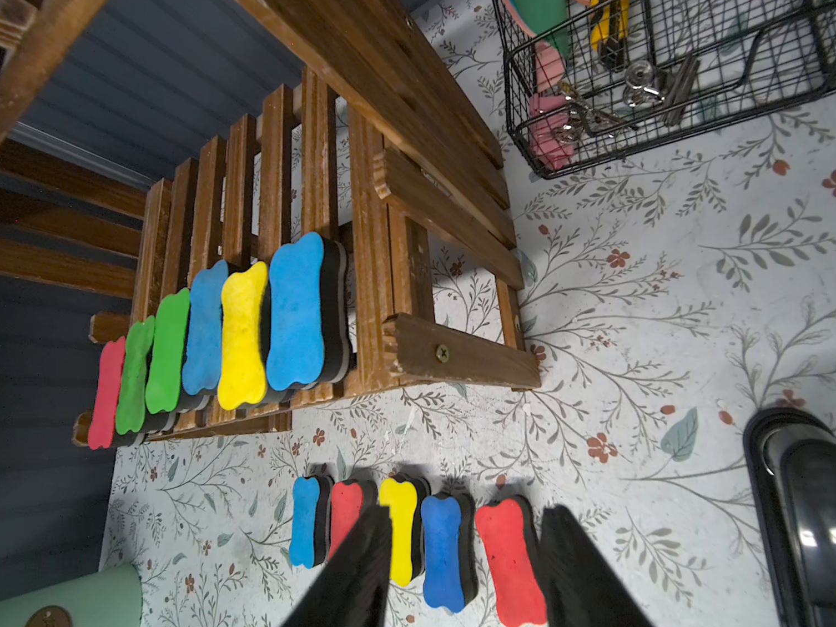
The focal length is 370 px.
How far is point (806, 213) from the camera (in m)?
0.23
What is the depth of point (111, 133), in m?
0.60
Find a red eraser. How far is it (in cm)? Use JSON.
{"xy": [102, 425], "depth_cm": 26.0}
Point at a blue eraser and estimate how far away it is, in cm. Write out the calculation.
Pixel: (450, 587)
Edges: (424, 554), (471, 552)
Apparent size = √((471 - 424)² + (554 - 552)²) = 47 px
Actual size ≈ 3.6 cm
Depth = focal length · actual size / apparent size = 370 · 3.6 / 47 = 28.3 cm
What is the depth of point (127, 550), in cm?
52.9
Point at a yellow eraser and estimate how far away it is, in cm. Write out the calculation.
Pixel: (243, 377)
Edges: (242, 272), (242, 404)
Apparent size = 404 - 272 = 132 px
Actual size ≈ 6.8 cm
Depth = focal length · actual size / apparent size = 370 · 6.8 / 132 = 19.1 cm
